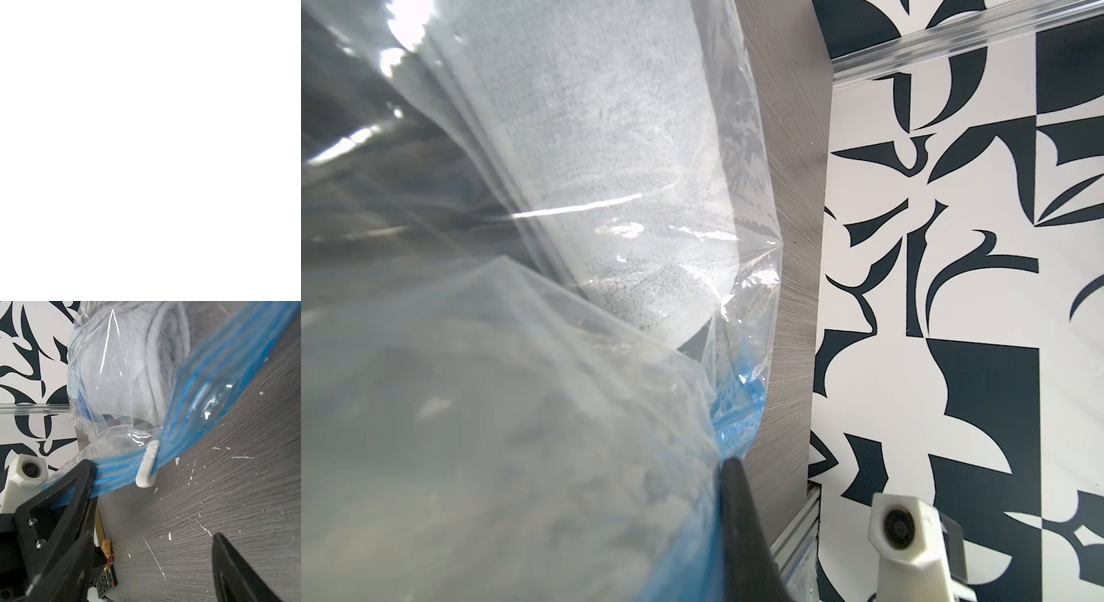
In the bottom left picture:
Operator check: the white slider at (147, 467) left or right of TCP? left
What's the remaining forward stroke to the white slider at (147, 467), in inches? about 1.5 inches
